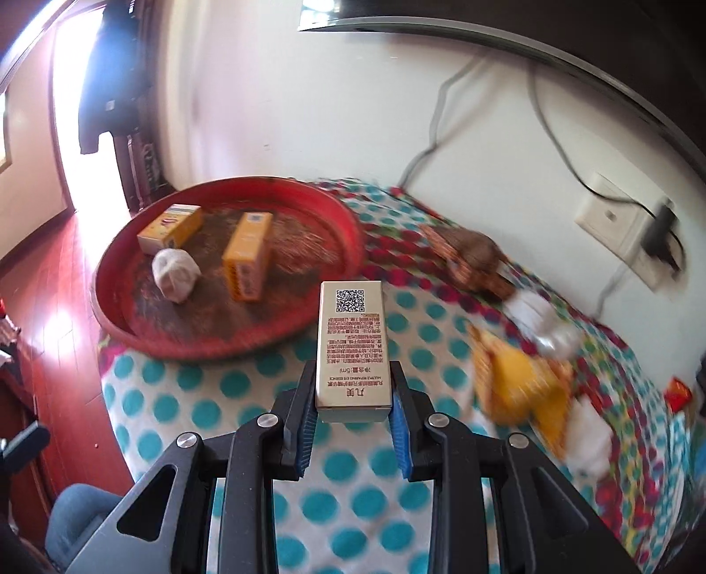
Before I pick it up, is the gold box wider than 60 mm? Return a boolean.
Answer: false
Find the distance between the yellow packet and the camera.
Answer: 159 mm
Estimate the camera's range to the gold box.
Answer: 108 mm
